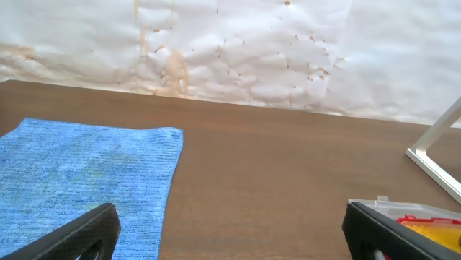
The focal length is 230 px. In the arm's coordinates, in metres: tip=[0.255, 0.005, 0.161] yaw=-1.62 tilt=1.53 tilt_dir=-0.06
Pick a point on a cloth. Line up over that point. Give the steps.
Cloth: pixel (75, 166)
Where the gripper would land: below the picture
Offset right in the picture ≈ -0.220 m
Offset up in the picture ≈ 0.199 m
Picture right, in the arm's axes = (cos(yaw), sin(yaw)) = (cos(-1.62), sin(-1.62)) = (-0.049, -0.999)
Picture up, in the arm's axes = (-sin(yaw), cos(yaw)) = (0.999, -0.049)
Move = offset right × picture right + offset up × picture up = -0.220 × (-0.049, -0.999) + 0.199 × (0.999, -0.049) = (0.210, 0.210) m
New position = tip + move = (0.255, 0.005) + (0.210, 0.210) = (0.465, 0.215) m
Distance to move = √(0.210² + 0.210²) = 0.297 m
Lined up to begin with (within 0.02 m)? 0.297 ≥ 0.02, so no
